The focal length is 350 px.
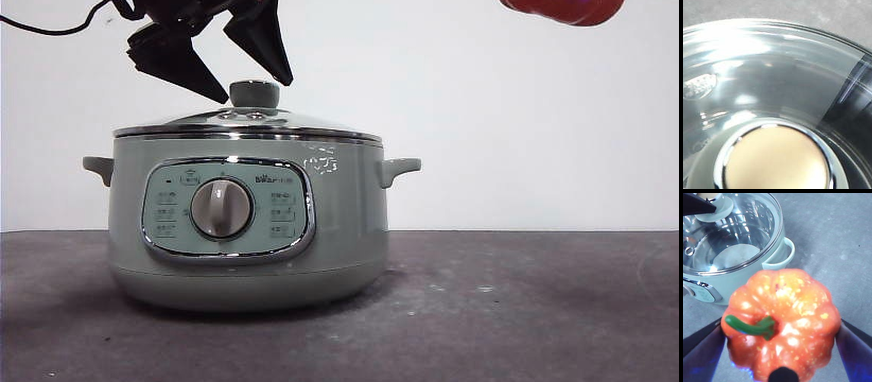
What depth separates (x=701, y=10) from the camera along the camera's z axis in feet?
1.338

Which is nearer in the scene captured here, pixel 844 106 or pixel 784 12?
pixel 844 106

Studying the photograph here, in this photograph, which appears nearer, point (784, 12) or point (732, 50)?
point (732, 50)

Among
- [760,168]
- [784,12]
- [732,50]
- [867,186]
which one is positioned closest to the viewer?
[760,168]

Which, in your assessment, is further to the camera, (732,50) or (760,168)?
(732,50)

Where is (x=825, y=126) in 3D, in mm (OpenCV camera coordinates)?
(35, 23, 252)

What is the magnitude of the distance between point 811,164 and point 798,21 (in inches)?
11.93

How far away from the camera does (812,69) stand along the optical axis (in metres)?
0.235

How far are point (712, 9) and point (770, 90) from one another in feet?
0.687

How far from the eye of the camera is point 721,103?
0.774ft

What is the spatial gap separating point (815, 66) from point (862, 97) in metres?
0.038

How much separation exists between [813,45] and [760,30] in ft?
0.121

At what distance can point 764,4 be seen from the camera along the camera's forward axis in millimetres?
424

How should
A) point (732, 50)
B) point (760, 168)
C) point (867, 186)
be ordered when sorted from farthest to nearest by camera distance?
point (867, 186), point (732, 50), point (760, 168)

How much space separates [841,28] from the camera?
420 millimetres

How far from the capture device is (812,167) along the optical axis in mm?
136

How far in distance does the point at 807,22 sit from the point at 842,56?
0.195 metres

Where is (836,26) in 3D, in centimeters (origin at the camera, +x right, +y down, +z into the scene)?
(7.1, -8.1, 42.0)

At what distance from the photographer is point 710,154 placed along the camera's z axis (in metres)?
0.145

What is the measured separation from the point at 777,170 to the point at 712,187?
0.027 metres

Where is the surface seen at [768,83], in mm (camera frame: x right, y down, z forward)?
(-6, -8, 238)

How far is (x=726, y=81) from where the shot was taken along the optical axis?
23.1 centimetres

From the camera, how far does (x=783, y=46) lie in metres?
0.230
